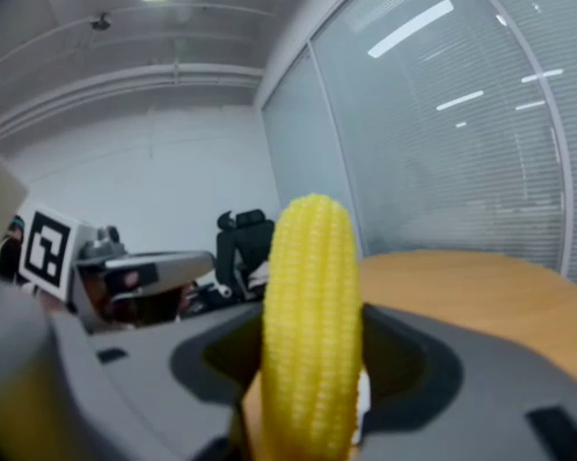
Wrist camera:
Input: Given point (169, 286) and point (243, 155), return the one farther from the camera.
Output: point (243, 155)
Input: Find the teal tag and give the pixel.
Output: Not found
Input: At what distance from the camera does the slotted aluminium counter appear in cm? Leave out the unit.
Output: Not in the image
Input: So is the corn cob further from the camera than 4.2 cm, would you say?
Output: Yep
